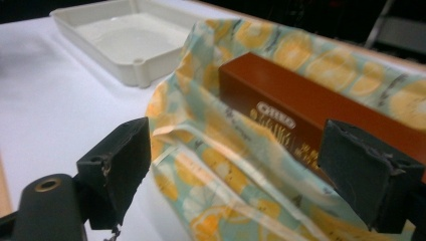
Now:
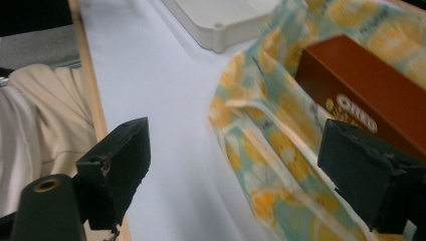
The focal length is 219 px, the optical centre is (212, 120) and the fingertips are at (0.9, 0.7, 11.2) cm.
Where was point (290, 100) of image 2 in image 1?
[215, 116]
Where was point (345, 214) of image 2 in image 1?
[287, 215]
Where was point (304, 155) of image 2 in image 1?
[239, 166]
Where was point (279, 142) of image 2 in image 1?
[212, 158]
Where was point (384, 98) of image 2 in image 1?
[295, 98]
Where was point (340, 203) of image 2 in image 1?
[281, 205]
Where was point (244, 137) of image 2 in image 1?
[177, 162]
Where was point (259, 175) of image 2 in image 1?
[198, 198]
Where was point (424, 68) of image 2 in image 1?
[318, 70]
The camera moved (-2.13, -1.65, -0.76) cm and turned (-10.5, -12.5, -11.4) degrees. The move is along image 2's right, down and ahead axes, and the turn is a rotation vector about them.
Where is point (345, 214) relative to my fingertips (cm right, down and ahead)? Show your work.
In image 1: (287, 215)
Lens distortion: small
With the camera's turn undone = (287, 215) rotated by (10.5, 12.5, 11.4) degrees = (320, 195)
Parallax in x = 320 - 345 = -25 px
Pixels from centre = 320 - 212 = 108 px
Depth = (focal length × move right - pixels from centre × move ahead) / parallax = (219 × (-2.13) - 108 × (-0.76)) / (-25) = (-466.47 - (-82.08)) / (-25) = -384.39 / (-25) = 15.4 cm
Right of the camera = (x - centre x) × depth / focal length = (345 - 212) × 15.4 / 219 = 9.4 cm
Down from the camera = (y - centre y) × depth / focal length = (214 - 120) × 15.4 / 219 = 6.6 cm
From the fingertips = (right, down, depth) - fingertips = (9.4, 6.6, 15.4) - (0.9, 0.7, 11.2) = (8.5, 5.9, 4.2) cm
Would closing now pinch that exact spot? no
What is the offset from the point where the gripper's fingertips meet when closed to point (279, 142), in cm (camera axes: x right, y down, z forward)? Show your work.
In image 1: (212, 158)
Lens distortion: small
With the camera's turn undone = (212, 158) rotated by (10.5, 12.5, 11.4) degrees = (256, 122)
Parallax in x = 256 - 279 = -23 px
Pixels from centre = 256 - 212 = 44 px
Depth = (focal length × move right - pixels from centre × move ahead) / parallax = (219 × (-2.13) - 44 × (-0.76)) / (-23) = (-466.47 - (-33.44)) / (-23) = -433.03 / (-23) = 18.8 cm
Right of the camera = (x - centre x) × depth / focal length = (279 - 212) × 18.8 / 219 = 5.8 cm
Down from the camera = (y - centre y) × depth / focal length = (142 - 120) × 18.8 / 219 = 1.9 cm
From the fingertips = (right, down, depth) - fingertips = (5.8, 1.9, 18.8) - (0.9, 0.7, 11.2) = (4.9, 1.2, 7.6) cm
Would closing now pinch that exact spot? no
